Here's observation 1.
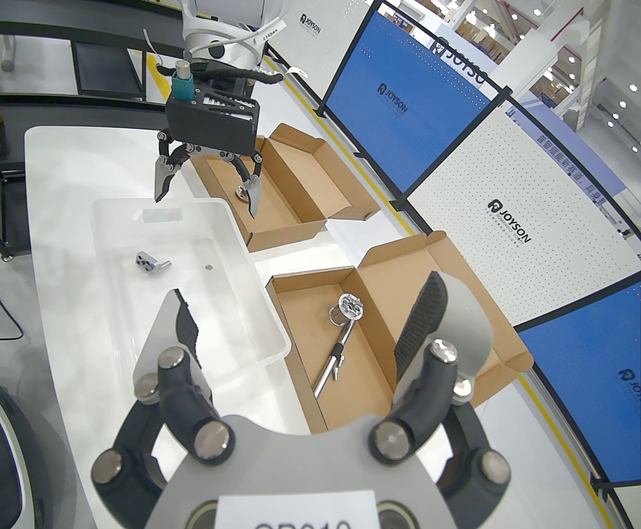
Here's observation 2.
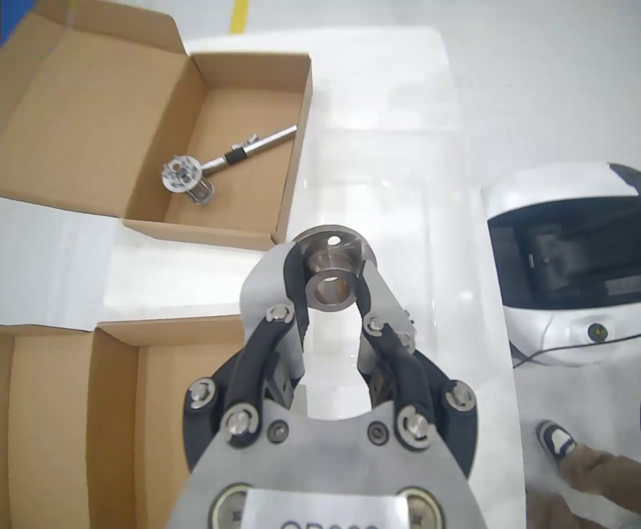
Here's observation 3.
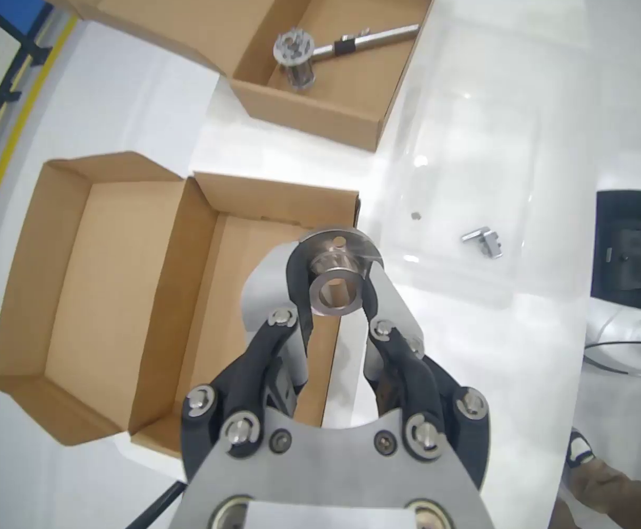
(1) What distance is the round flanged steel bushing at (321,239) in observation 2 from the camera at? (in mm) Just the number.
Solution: 136
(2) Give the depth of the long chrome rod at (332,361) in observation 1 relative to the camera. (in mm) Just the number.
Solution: 433
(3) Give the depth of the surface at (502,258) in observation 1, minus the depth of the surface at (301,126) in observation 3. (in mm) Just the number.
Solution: 1401
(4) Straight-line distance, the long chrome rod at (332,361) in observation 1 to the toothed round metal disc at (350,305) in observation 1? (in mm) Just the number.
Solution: 107
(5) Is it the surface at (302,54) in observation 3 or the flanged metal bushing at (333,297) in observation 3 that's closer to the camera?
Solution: flanged metal bushing at (333,297) in observation 3
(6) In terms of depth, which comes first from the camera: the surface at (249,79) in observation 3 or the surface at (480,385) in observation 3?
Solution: surface at (480,385) in observation 3
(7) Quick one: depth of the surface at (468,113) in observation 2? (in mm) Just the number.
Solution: 1098
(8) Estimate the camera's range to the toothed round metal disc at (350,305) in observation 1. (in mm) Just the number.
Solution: 475
